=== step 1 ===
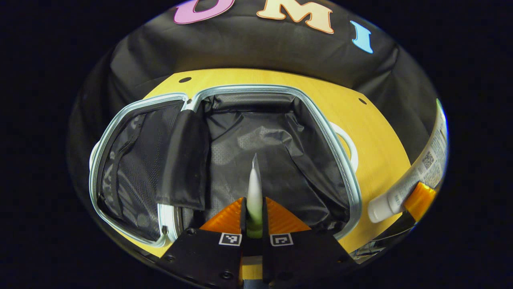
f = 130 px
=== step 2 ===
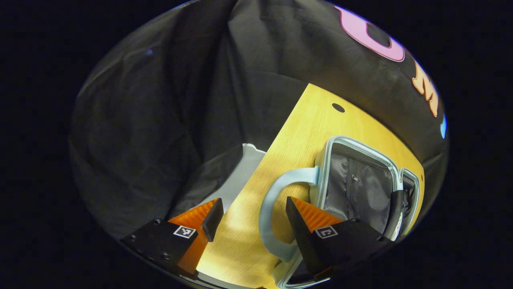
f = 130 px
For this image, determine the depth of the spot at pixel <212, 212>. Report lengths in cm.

10.0 centimetres

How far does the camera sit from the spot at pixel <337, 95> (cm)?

42.3 centimetres

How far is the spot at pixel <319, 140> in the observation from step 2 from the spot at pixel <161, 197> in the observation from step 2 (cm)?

59.2 centimetres

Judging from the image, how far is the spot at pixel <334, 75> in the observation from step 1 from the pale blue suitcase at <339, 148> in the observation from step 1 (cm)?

57.2 centimetres

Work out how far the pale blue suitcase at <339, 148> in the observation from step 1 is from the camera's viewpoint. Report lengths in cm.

16.0 centimetres

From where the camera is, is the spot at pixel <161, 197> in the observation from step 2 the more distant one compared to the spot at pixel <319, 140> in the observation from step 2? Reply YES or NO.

YES

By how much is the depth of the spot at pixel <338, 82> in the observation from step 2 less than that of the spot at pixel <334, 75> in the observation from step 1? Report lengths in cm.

8.3 centimetres

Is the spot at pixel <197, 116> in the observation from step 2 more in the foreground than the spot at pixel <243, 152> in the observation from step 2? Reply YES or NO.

YES

